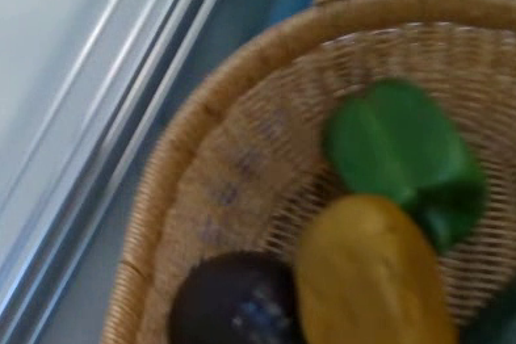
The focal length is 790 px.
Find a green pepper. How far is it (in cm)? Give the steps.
Location: (394, 145)
Edge pixels: (346, 98), (473, 225)
Size in the image = √((473 − 346)² + (225 − 98)²) = 180 px
Actual size ≈ 9.2 cm
Distance from the camera = focal length × actual size / size in the image = 790 × 9.2 / 180 = 40.4 cm
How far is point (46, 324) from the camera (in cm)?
56.7
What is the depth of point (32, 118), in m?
0.585
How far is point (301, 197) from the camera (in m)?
0.462
